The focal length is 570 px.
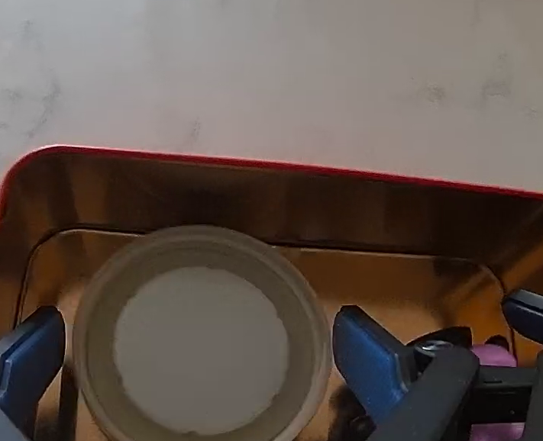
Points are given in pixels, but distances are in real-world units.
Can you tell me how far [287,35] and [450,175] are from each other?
0.105m

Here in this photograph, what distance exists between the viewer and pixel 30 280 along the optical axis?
0.581 ft

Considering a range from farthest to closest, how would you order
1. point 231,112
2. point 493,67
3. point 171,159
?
point 493,67, point 231,112, point 171,159

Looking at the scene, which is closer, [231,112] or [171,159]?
[171,159]

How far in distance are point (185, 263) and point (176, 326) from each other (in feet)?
0.062

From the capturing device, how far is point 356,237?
20.2cm

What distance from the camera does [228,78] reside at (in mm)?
255

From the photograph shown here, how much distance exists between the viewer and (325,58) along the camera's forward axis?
10.78 inches

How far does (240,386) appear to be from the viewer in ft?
0.522

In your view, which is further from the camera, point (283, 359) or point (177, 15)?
point (177, 15)

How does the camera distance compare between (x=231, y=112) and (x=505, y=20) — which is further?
(x=505, y=20)

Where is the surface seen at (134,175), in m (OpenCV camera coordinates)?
(-0.039, -0.013, 0.162)

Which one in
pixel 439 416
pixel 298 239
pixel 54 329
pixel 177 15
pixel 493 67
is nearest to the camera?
pixel 439 416

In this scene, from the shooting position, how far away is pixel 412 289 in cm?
21.5

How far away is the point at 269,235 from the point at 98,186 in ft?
0.204

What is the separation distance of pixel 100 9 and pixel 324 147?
0.426 feet

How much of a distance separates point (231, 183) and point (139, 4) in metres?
0.151

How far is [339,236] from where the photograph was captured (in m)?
0.201

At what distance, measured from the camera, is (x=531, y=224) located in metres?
0.188

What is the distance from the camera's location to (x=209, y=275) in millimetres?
168

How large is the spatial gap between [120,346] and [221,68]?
5.73 inches

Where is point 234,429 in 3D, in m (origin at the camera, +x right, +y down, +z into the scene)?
(-0.009, 0.058, 0.151)

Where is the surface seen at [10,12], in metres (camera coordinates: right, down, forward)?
(-0.128, -0.103, 0.250)
